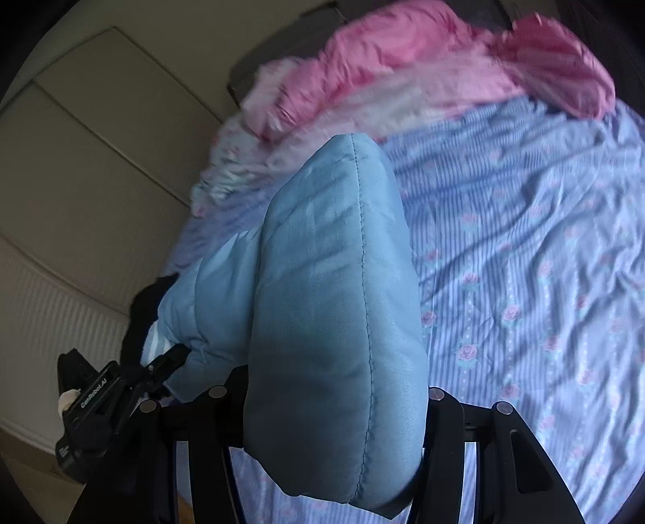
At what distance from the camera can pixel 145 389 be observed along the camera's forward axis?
0.455 feet

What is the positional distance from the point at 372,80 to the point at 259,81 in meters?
0.526

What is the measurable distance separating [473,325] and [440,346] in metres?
0.043

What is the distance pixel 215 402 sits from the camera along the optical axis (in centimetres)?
7.4

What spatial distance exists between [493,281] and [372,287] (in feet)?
0.765

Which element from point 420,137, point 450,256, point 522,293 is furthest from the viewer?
point 420,137

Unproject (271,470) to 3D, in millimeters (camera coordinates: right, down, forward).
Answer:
(-18, 65, 63)

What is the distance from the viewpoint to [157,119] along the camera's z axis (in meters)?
1.228

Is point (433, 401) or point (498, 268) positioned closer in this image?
point (433, 401)

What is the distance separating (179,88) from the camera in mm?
1347

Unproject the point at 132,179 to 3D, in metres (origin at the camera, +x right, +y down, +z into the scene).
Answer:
(-1.233, -0.622, 1.124)

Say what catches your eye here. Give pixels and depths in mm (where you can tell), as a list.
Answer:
- dark garment (149,306): 453 mm
- radiator (52,322)
- pants (334,262)

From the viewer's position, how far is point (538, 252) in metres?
0.212

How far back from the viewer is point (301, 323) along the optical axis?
82mm

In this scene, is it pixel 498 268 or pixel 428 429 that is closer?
pixel 428 429

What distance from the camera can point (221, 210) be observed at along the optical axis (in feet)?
2.277

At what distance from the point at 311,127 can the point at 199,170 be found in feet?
4.961

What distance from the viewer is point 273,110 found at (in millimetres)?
505
